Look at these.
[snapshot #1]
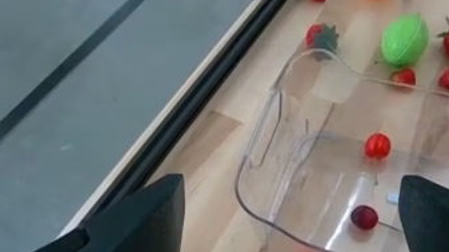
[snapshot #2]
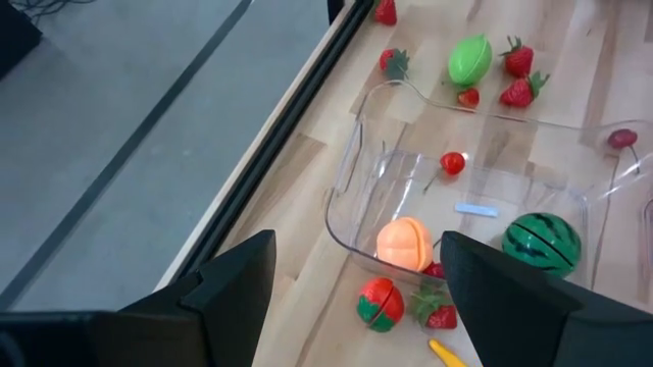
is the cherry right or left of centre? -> right
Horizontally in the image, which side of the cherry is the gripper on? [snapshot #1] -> left
